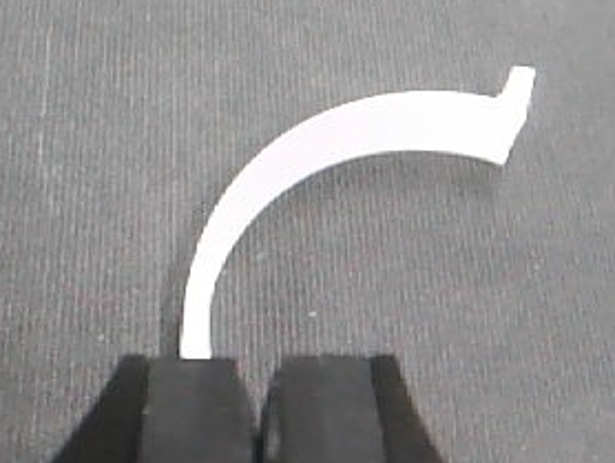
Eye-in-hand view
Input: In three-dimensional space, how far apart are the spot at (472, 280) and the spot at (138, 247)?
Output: 10.7 cm
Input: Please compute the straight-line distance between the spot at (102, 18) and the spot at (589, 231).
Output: 18.0 cm
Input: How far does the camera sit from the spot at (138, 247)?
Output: 34.0 cm
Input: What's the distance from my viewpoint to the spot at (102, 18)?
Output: 37.4 cm
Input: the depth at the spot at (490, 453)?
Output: 33.2 cm
